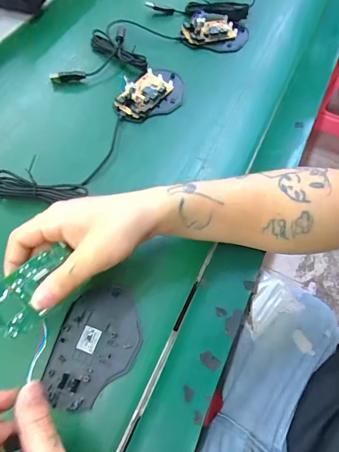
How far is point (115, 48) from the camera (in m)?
0.47
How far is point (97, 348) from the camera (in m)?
0.30
